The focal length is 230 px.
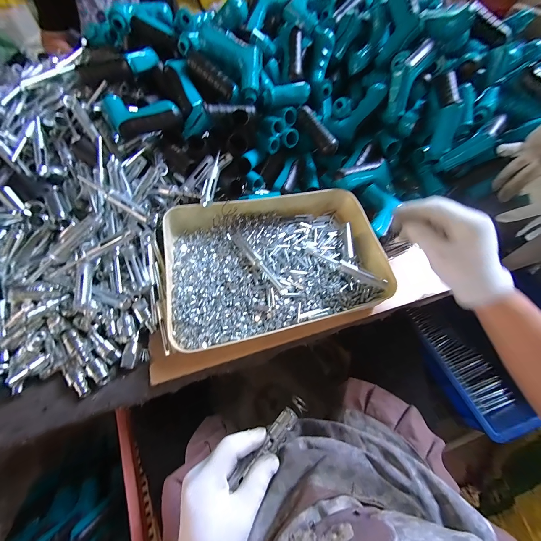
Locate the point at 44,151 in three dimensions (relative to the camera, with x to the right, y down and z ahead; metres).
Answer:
(-0.407, -0.215, 0.423)

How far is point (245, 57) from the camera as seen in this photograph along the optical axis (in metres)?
0.41

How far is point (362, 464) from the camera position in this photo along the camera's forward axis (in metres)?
0.38

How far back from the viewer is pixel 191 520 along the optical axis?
0.690 ft

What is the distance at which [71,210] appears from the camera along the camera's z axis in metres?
0.37

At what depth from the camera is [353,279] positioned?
0.37m

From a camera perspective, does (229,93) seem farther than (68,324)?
Yes

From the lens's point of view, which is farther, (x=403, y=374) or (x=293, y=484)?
(x=403, y=374)

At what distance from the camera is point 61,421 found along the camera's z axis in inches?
11.85

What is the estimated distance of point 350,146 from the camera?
492mm

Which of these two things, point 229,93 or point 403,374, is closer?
point 229,93

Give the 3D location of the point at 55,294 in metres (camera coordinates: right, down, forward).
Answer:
(-0.293, 0.032, 0.320)

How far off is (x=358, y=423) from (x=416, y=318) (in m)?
0.34

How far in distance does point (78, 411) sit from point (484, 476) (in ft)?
3.30

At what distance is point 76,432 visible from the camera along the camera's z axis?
2.099ft

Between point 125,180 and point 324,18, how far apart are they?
0.56 meters

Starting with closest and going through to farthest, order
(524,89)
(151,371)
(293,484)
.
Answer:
1. (151,371)
2. (293,484)
3. (524,89)

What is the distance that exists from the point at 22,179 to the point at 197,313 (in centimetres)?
40.3

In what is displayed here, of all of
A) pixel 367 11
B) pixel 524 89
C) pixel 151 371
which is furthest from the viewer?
pixel 367 11

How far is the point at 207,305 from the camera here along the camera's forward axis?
32.6 cm

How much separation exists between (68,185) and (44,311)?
0.23 m

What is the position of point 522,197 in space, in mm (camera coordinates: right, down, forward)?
(448, -130, 417)

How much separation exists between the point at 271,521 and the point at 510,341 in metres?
0.38
